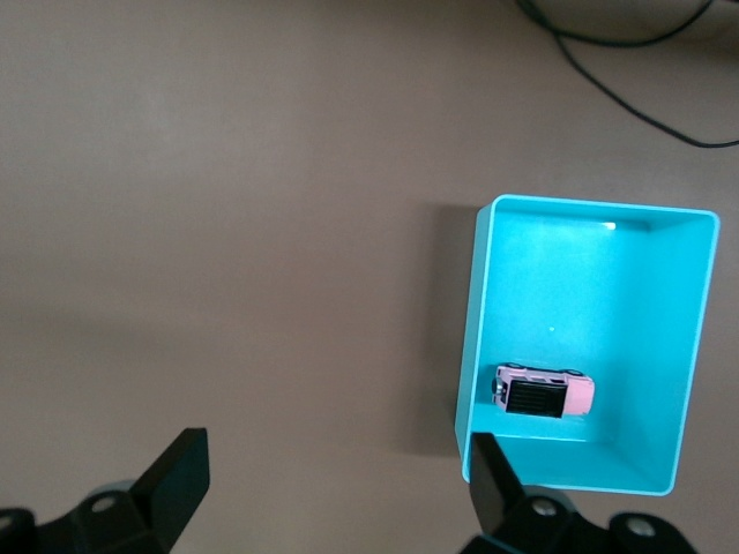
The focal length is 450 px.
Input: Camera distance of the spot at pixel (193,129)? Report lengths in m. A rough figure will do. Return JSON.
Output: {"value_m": 0.54}
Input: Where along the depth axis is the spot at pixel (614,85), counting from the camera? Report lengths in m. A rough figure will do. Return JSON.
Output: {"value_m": 0.53}
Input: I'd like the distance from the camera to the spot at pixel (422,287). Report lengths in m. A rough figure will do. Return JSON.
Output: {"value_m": 0.56}
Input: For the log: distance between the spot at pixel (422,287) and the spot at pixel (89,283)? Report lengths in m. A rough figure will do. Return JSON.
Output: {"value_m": 0.42}
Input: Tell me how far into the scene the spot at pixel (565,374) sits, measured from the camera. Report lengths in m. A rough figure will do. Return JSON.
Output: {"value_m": 0.56}
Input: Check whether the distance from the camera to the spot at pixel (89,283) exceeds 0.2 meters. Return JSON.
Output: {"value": true}
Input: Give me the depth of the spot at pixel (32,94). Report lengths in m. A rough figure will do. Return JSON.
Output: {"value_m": 0.53}
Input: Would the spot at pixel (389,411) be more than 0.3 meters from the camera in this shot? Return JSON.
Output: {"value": true}
